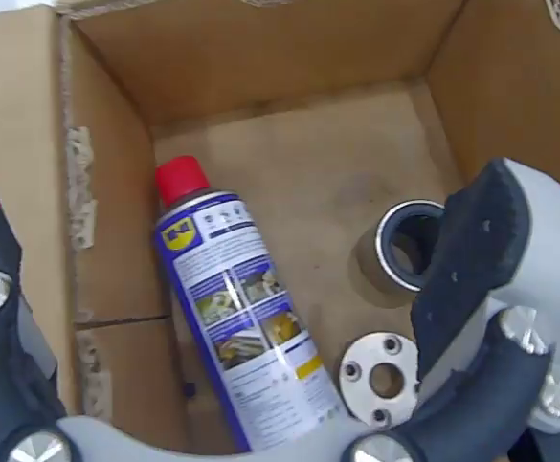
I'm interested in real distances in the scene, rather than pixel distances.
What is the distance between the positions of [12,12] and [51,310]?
0.145 meters

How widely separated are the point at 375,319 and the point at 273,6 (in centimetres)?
21.4

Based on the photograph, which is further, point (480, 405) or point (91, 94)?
point (91, 94)

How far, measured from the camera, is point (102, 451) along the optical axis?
6.2cm

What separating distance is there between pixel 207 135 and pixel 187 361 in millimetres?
165

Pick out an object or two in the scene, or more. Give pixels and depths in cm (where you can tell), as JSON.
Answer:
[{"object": "red cap", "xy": [182, 179], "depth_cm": 29.7}, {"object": "short metal ring", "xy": [405, 247]}]

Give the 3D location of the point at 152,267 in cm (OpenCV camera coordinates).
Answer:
(-8.3, 2.5, 29.0)

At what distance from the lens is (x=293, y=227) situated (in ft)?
1.109

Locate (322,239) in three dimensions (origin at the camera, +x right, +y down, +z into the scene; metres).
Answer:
(0.027, 0.007, 0.337)

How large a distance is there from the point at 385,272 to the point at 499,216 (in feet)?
0.623

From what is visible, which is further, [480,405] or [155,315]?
[155,315]

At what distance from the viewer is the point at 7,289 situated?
0.264ft

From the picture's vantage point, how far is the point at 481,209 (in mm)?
93

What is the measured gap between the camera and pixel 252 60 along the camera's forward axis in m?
0.282

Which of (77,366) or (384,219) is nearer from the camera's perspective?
(77,366)

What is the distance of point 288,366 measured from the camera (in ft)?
0.865

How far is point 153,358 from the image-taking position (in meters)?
0.260

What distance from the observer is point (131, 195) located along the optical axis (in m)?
0.268
